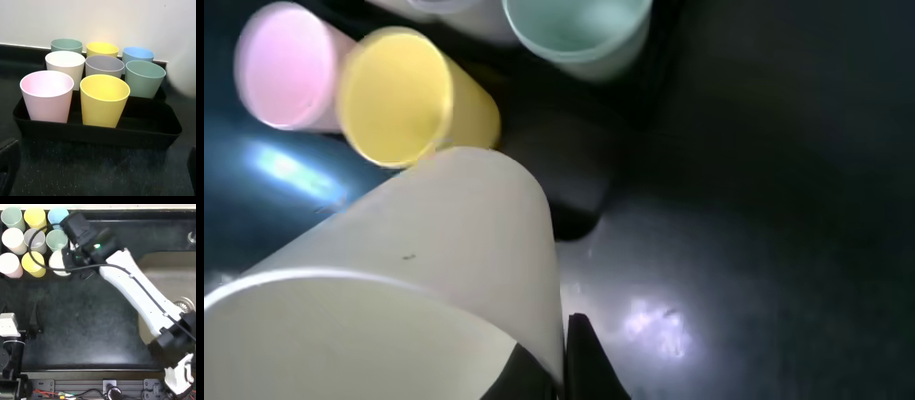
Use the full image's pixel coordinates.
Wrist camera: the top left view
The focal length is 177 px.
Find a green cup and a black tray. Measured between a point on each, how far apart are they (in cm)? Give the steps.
Green cup: at (145, 78), depth ~ 32.6 cm
Black tray: at (99, 135), depth ~ 27.4 cm
Difference across the image ~ 12.8 cm
Depth difference = 32.6 - 27.4 = 5.2 cm
Total distance = sqrt(difference across the image**2 + depth difference**2) = sqrt(12.8**2 + 5.2**2) = 13.8 cm
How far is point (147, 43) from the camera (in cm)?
47.7
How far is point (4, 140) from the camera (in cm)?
27.7
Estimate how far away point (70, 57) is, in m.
0.375
